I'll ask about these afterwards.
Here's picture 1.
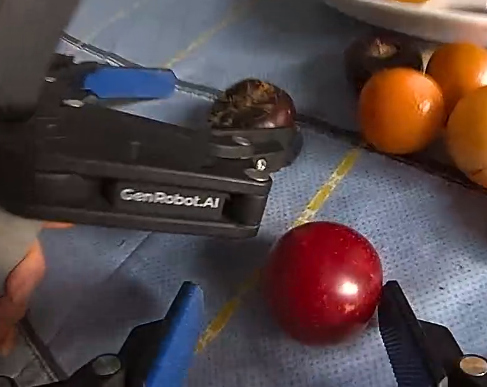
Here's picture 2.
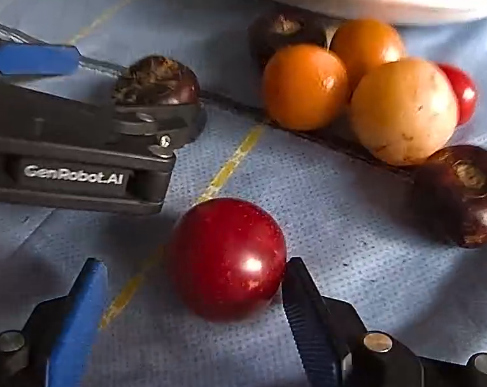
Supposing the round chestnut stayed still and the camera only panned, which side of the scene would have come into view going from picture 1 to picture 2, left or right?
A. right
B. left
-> A.
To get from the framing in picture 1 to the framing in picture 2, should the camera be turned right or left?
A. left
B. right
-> B.
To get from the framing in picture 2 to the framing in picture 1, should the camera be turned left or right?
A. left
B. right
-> A.
